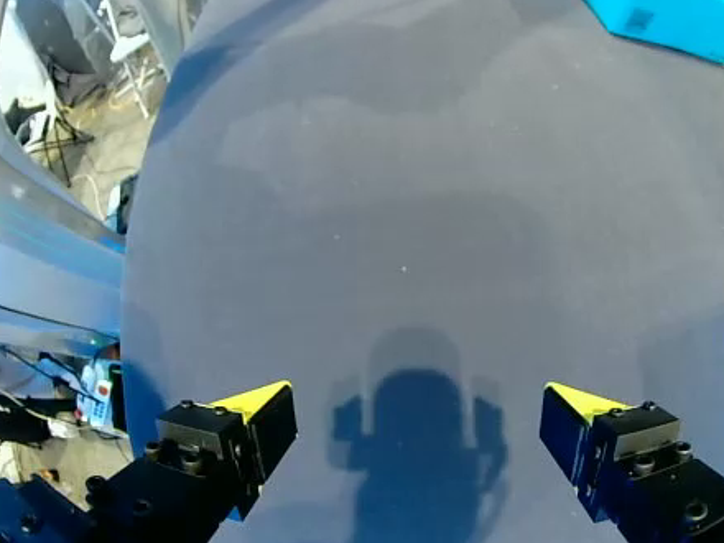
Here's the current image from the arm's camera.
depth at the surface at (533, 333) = 0.244 metres.
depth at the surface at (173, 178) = 0.341 metres.
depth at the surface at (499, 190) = 0.278 metres.
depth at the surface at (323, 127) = 0.323 metres.
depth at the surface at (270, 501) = 0.243 metres.
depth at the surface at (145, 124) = 1.476 metres.
